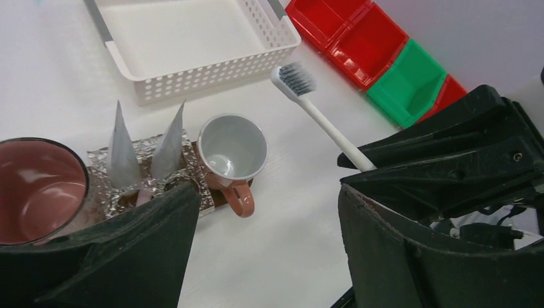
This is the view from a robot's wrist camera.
1. How far is it from the fingertips to the shiny tray near (x=98, y=160)? Answer in m.
0.212
2. How far forward of the tool tip is the maroon mug near (x=38, y=192), along the tool axis? Answer in m.
0.076
3. Left or right of the gripper: the maroon mug near (x=38, y=192)?
left
